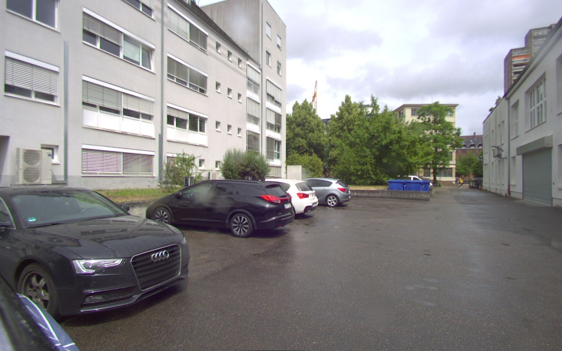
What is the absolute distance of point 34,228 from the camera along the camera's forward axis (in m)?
5.08

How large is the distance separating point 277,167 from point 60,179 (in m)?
23.6

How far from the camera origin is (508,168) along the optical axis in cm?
2508

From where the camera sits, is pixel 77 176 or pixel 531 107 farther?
pixel 531 107

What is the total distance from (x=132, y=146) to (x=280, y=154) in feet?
70.7

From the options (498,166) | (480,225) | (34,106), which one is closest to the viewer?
(480,225)

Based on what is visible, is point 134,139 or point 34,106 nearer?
point 34,106

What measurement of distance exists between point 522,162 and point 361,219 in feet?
60.8

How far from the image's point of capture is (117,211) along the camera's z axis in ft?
15.3

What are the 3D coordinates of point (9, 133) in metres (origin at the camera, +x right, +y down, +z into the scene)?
(-9.88, -1.48, 10.81)

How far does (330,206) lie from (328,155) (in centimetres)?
3011

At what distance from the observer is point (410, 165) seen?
2797 cm

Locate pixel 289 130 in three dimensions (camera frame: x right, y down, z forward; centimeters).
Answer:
(208, -705, 4751)

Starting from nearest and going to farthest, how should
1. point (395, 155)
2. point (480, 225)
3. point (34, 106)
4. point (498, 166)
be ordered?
point (480, 225), point (34, 106), point (395, 155), point (498, 166)

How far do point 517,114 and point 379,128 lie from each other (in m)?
10.7

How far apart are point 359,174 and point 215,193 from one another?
21.6 m

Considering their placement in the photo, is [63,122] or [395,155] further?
[395,155]

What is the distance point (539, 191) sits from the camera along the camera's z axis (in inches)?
706

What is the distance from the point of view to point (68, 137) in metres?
12.8

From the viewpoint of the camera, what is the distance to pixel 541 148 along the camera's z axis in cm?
1650

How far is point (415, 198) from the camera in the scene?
715 inches

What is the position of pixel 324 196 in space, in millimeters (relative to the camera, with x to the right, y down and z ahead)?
(2487, 1116, 15201)

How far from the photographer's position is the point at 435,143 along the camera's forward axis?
52.7m
